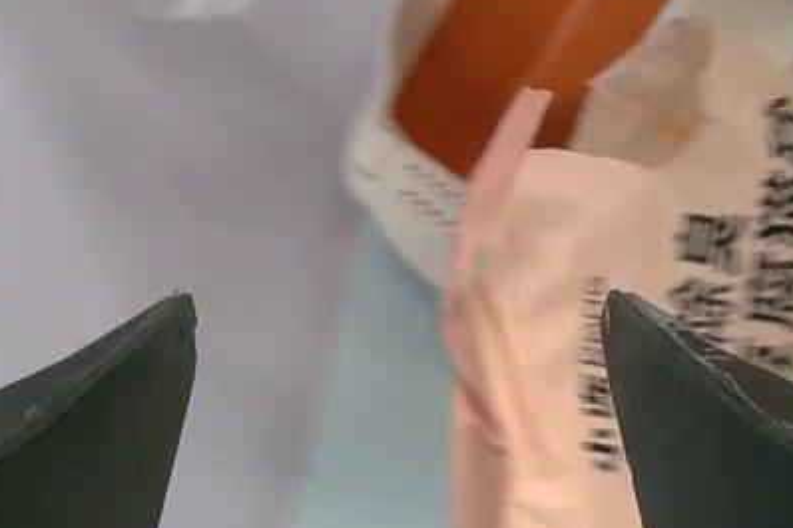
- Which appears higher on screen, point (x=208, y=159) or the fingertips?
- point (x=208, y=159)
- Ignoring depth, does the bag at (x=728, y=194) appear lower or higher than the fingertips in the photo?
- higher
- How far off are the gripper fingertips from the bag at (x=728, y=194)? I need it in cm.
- approx. 18.5 cm
